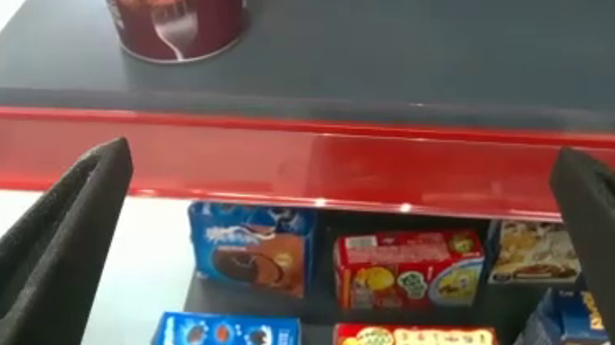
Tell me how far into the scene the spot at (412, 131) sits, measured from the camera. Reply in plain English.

The range from the camera to the spot at (412, 131) is 222 millimetres.

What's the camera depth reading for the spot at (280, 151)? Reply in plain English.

The spot at (280, 151) is at a depth of 231 millimetres.

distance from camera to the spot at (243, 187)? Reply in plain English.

The picture puts the spot at (243, 187) at a depth of 241 millimetres.

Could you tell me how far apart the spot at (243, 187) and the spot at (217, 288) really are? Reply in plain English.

The actual distance between the spot at (243, 187) and the spot at (217, 288) is close to 406 millimetres.

